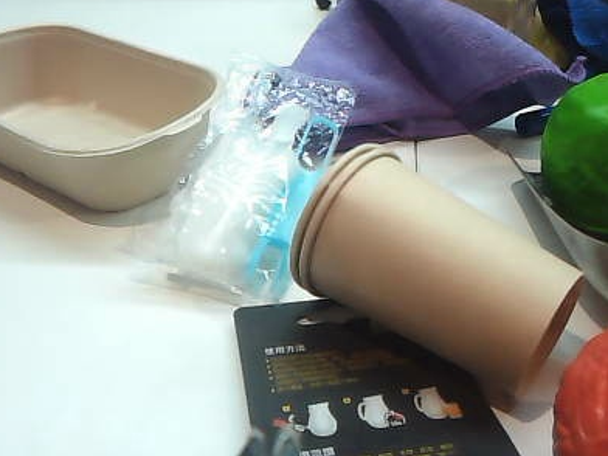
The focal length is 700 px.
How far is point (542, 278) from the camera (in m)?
0.253
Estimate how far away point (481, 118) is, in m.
0.448
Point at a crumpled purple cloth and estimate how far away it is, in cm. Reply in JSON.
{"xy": [422, 61], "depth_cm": 44.4}
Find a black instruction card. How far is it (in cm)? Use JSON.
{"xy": [383, 433], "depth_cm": 25.4}
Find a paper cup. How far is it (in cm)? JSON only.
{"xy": [441, 267], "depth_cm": 26.0}
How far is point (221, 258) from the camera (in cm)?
31.6
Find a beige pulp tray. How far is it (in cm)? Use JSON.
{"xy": [65, 110], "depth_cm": 47.3}
